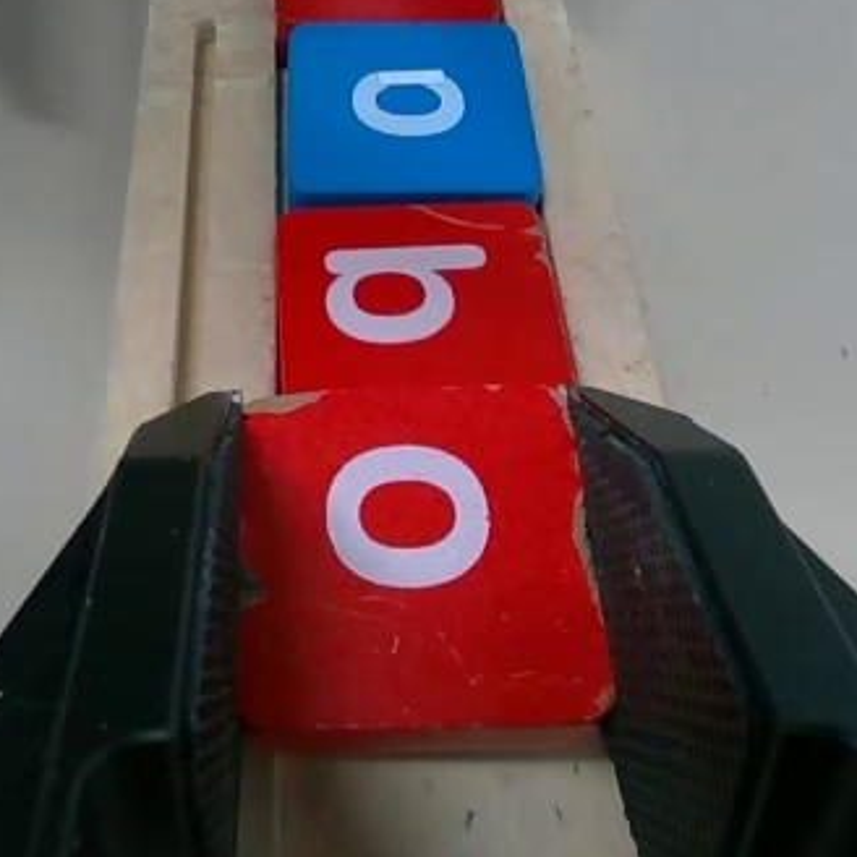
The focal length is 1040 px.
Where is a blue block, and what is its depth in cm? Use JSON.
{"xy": [382, 134], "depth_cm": 12.3}
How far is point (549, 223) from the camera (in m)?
0.124
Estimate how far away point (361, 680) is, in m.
0.080
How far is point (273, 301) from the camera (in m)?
0.118
